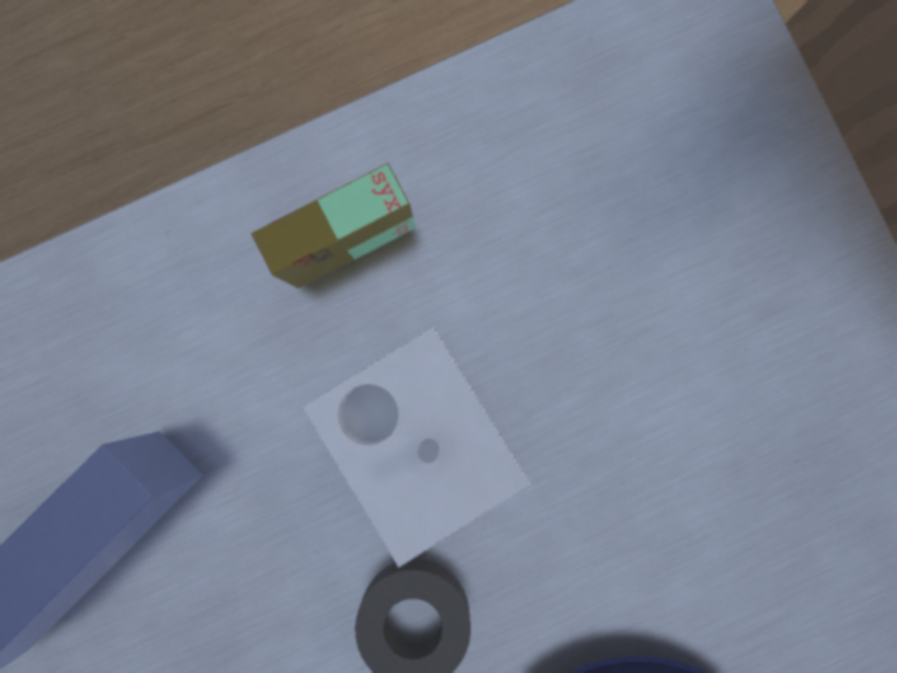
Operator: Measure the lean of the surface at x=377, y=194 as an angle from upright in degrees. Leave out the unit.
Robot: 90
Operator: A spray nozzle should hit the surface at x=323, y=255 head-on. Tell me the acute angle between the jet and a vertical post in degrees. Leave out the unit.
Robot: 89
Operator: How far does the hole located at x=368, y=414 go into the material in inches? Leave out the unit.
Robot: 0.5
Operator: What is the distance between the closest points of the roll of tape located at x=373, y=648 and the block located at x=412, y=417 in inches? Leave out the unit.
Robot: 0.3
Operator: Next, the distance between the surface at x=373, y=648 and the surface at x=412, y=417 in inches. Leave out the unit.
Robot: 5.0
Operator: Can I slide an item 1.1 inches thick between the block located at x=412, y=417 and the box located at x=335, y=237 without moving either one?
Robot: Yep
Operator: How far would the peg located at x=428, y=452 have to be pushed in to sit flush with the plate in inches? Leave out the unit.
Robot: 0.7
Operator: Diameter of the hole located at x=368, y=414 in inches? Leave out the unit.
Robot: 1.3
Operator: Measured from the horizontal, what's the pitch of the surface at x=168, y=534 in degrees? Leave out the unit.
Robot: 0
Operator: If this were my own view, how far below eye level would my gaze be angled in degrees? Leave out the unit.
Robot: 87
